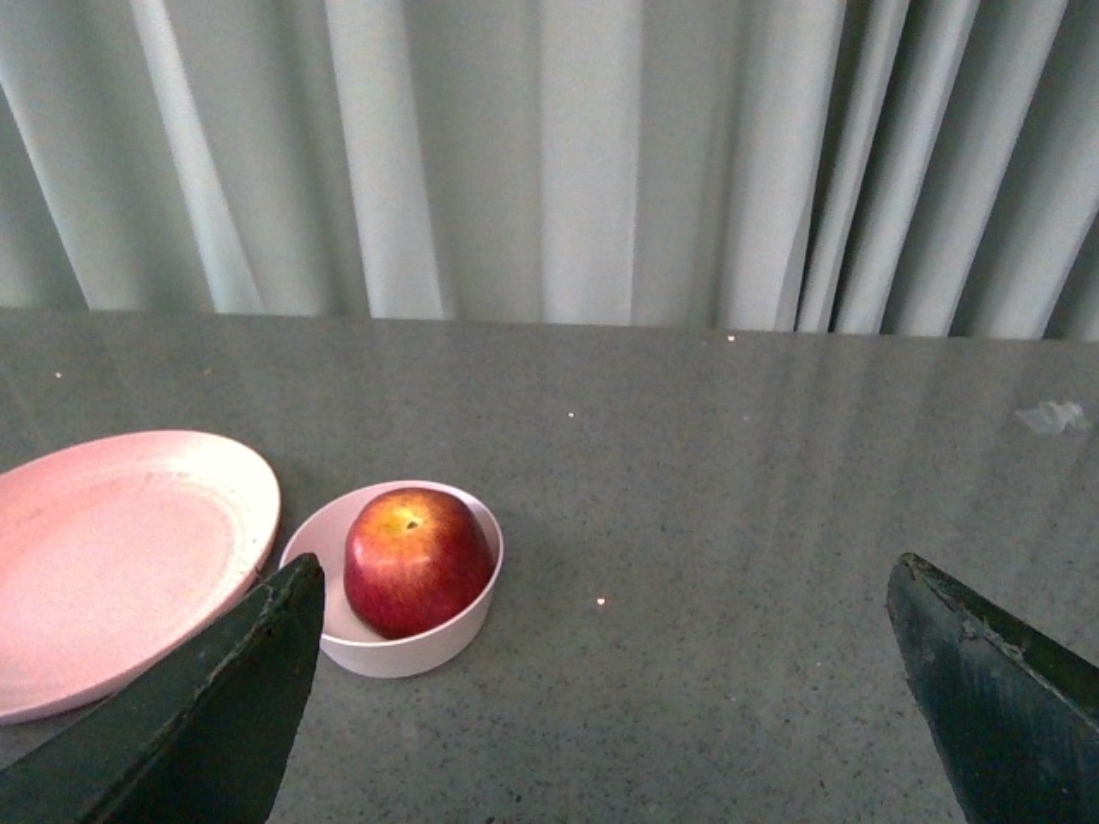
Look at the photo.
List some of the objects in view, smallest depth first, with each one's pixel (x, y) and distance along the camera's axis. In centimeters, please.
pink bowl: [351, 644]; 32.5 cm
red apple: [416, 558]; 34.1 cm
pink plate: [115, 551]; 43.1 cm
gray curtain: [916, 167]; 57.6 cm

